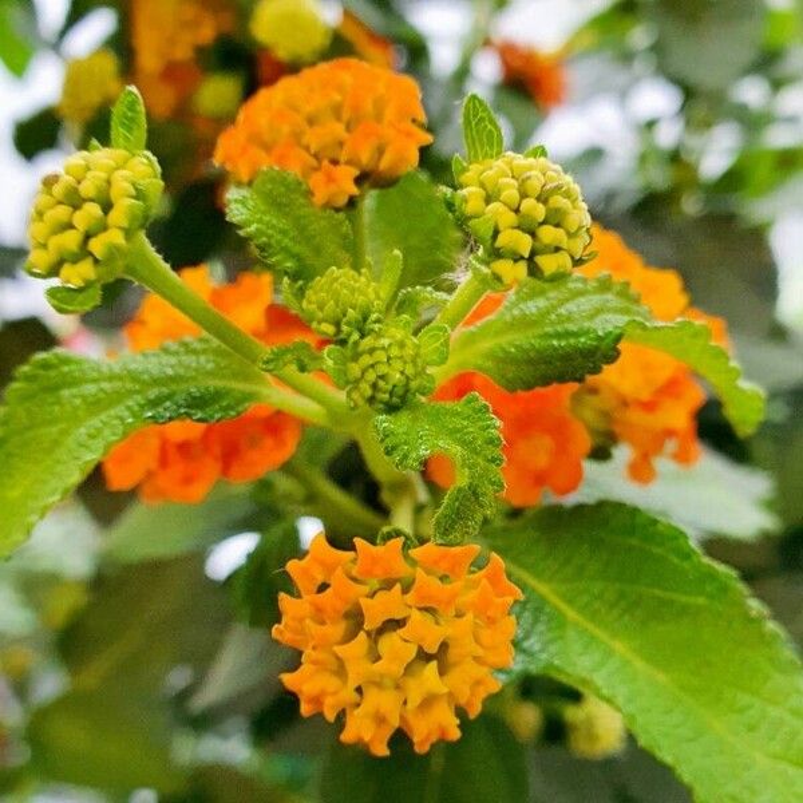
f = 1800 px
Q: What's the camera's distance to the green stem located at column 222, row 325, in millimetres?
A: 193 mm
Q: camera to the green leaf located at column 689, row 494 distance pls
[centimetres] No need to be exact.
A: 25 cm
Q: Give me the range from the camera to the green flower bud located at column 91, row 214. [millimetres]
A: 178 mm
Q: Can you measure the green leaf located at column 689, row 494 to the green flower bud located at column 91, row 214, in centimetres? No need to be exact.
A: 10 cm
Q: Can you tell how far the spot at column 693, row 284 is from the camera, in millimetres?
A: 316 mm
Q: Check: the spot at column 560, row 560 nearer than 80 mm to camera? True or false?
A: false
